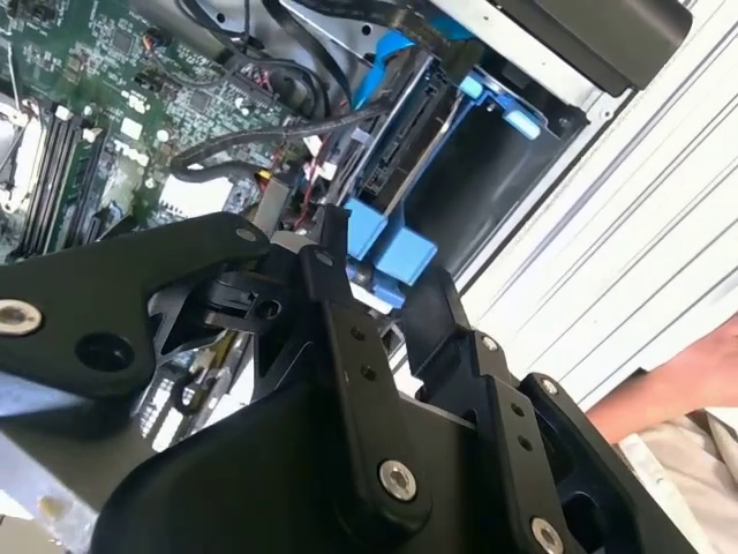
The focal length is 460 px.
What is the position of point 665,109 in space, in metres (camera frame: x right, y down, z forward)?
(0.218, -0.121, 0.329)

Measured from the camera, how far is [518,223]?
0.206 meters

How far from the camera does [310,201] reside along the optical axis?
12.03 inches

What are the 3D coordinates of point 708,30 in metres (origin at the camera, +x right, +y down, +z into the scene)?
(0.230, -0.164, 0.305)

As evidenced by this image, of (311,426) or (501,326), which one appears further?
(501,326)

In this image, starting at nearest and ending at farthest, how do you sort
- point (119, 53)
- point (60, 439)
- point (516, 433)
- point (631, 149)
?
point (60, 439) → point (516, 433) → point (119, 53) → point (631, 149)

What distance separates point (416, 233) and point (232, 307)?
5.26 inches

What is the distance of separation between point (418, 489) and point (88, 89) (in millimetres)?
368

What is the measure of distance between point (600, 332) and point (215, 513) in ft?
1.456

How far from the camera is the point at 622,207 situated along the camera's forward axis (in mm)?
367

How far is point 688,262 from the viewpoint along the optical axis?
39.1cm

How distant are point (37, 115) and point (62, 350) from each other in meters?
0.359

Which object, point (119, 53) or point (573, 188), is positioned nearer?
point (119, 53)

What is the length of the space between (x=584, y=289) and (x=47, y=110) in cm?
45.2

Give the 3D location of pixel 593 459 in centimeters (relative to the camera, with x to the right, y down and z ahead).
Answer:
(4.8, 3.9, 9.6)

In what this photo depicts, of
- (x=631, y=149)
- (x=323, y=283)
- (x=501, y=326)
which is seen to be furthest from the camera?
(x=501, y=326)

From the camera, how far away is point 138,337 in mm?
69

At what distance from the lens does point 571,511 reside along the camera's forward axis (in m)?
0.096

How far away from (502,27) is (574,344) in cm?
34.9

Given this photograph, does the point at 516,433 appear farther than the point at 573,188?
No

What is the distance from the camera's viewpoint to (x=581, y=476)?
96 millimetres

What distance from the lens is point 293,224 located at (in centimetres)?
31.0

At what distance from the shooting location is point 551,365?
1.483 ft
